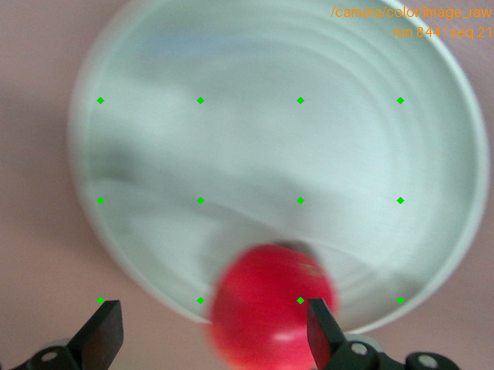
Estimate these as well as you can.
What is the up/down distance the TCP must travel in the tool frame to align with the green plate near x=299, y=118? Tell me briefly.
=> Should be 98mm up.
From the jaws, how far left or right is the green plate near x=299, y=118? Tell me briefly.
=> Maybe 45mm to the right.
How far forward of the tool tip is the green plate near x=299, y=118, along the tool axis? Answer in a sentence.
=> The green plate near x=299, y=118 is 18mm ahead.
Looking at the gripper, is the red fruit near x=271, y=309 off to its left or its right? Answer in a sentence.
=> Pretty sure it's right.
